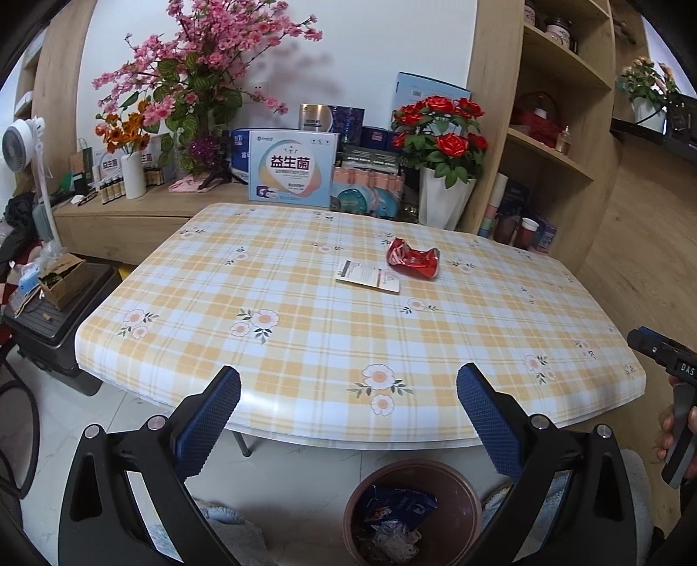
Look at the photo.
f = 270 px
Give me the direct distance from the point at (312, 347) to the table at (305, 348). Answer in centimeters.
1 centimeter
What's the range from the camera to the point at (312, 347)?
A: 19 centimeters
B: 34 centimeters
B
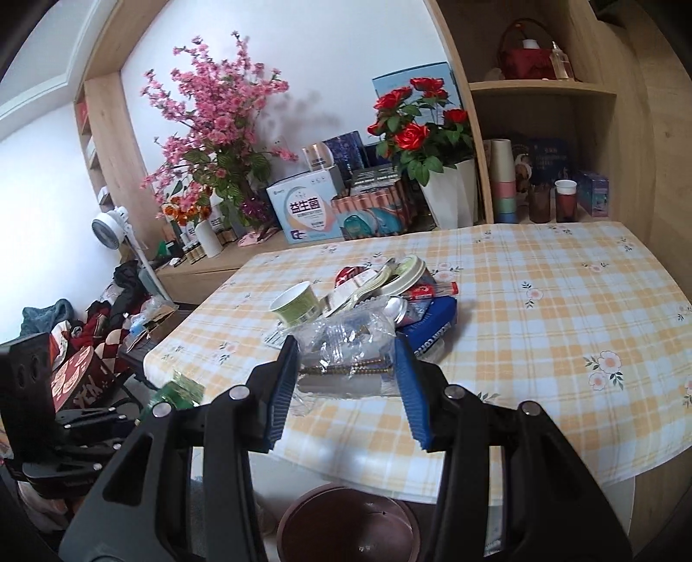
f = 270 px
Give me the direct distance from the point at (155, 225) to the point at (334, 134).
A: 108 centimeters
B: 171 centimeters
B
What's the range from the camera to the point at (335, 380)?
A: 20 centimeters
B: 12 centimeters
B
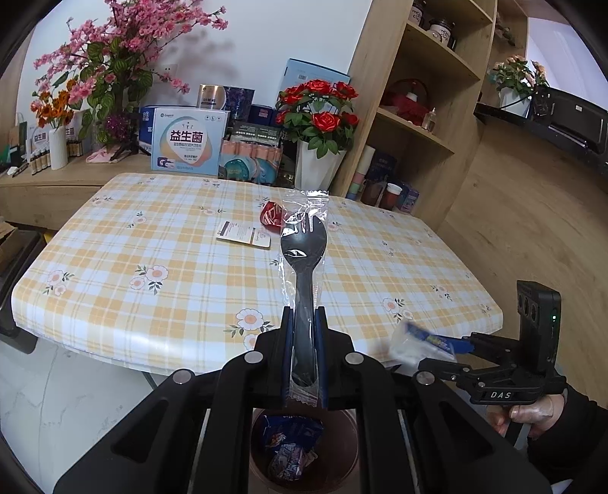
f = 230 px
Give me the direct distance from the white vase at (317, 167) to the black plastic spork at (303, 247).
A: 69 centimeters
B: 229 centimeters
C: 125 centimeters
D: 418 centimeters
A
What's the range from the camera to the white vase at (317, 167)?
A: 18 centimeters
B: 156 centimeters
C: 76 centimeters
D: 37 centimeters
C
